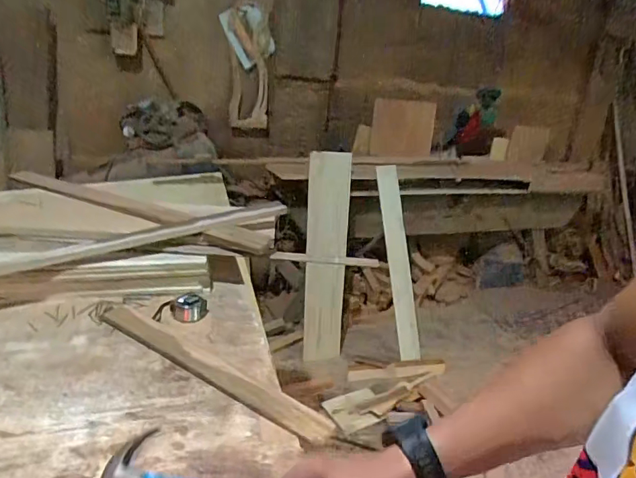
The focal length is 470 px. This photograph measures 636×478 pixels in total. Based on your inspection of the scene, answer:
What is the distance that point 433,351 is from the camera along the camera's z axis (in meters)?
2.398

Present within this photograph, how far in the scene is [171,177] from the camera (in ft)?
6.929

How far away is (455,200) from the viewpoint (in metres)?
2.708

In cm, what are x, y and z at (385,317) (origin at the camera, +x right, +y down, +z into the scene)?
(39.1, 45.4, 273.1)

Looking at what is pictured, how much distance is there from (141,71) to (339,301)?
1334 millimetres

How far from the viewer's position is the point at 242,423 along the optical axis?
69.0 cm

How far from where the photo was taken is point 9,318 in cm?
89.1

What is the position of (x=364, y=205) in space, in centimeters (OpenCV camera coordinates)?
(24.4, -17.7, 246.4)

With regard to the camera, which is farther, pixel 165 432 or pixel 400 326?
pixel 400 326

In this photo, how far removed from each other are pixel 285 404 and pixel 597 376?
445mm

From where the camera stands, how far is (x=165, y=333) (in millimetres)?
867

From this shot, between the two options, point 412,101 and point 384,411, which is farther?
point 412,101

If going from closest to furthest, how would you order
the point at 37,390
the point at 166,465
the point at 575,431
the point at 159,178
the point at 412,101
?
the point at 575,431 < the point at 166,465 < the point at 37,390 < the point at 159,178 < the point at 412,101

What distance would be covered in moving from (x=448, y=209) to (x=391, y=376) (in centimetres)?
105.9

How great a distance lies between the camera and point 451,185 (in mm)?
2653

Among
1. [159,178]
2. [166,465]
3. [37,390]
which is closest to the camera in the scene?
[166,465]

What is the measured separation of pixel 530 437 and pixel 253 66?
6.899ft

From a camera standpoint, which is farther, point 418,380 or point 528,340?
point 528,340

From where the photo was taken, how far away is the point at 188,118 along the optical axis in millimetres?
2127

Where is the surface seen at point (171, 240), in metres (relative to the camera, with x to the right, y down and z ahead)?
(-0.318, 0.004, 1.021)

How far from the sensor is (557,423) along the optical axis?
0.419 meters

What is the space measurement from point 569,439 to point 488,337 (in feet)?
7.332

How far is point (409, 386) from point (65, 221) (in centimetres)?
156.2
